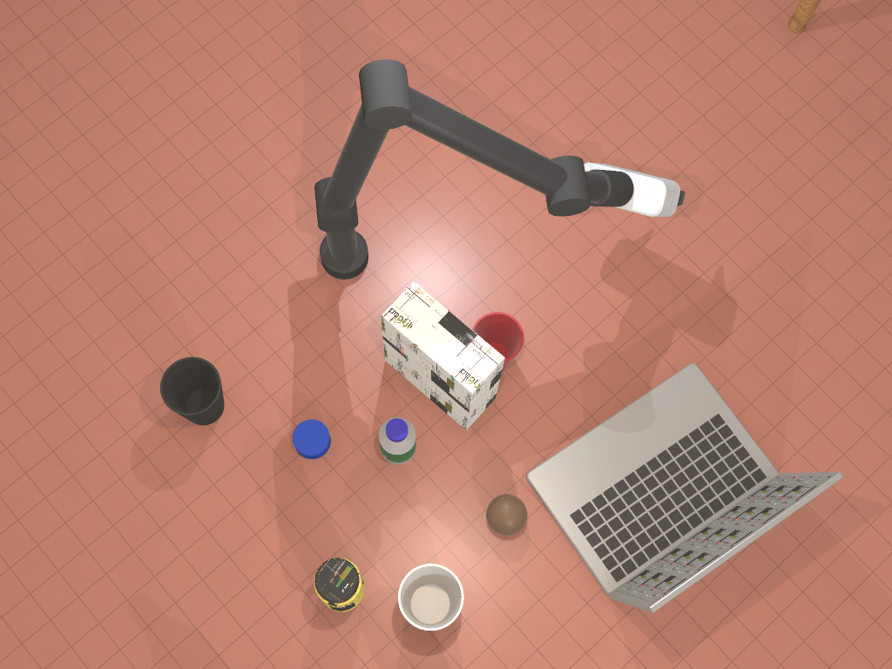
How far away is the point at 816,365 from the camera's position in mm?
1757

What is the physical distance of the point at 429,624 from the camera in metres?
1.624

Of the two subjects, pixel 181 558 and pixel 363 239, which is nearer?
pixel 181 558

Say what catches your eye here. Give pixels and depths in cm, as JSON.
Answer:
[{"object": "cup", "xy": [501, 334], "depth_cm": 172.7}, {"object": "jar", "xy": [339, 584], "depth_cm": 152.8}]

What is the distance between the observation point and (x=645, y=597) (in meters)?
1.509

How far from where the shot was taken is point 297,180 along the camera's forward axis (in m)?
1.830

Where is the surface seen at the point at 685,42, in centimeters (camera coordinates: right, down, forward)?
(38.2, -46.7, 191.8)

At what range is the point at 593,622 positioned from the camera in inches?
64.48

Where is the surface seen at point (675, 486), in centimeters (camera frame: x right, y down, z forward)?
(32.2, 21.3, 168.4)

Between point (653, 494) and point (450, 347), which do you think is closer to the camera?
point (450, 347)

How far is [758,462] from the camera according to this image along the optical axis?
169.9cm

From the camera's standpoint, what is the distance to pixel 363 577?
1.650m

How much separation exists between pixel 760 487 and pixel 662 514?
14.5cm

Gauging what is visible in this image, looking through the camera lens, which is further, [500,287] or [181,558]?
[500,287]

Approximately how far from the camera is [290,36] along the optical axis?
1907mm

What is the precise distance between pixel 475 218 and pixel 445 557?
512 mm

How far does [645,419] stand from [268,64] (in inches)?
31.74

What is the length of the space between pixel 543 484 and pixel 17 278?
82.8 centimetres
